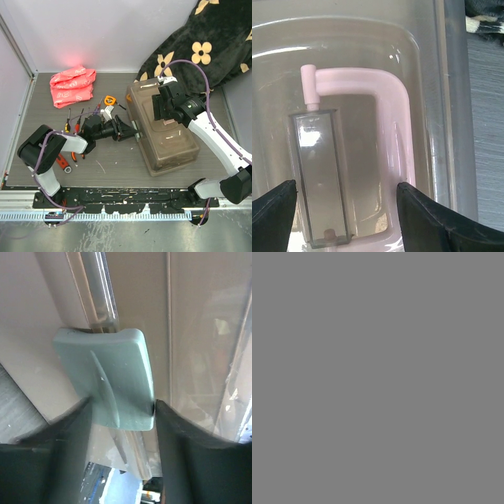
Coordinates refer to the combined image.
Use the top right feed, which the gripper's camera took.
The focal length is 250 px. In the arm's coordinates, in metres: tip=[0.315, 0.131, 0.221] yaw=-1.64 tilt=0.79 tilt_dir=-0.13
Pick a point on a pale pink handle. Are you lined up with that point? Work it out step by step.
Pale pink handle: pixel (394, 128)
Spot straight below the gripper: (345, 186)
Error right in the picture ≈ 0.028 m
Error up in the picture ≈ 0.034 m
Picture right, in the arm's axes = (cos(yaw), sin(yaw)) = (cos(-1.64), sin(-1.64)) = (-0.069, -0.998)
Picture up, in the arm's axes = (-sin(yaw), cos(yaw)) = (0.998, -0.069)
Move = error right · picture right + error up · picture up = 0.028 · (-0.069, -0.998) + 0.034 · (0.998, -0.069) = (0.032, -0.030) m
New position = tip + move = (0.315, 0.131) + (0.032, -0.030) = (0.347, 0.101) m
Distance to move = √(0.032² + (-0.030)²) = 0.044 m
Lined up (within 0.02 m)? 0.044 ≥ 0.02, so no
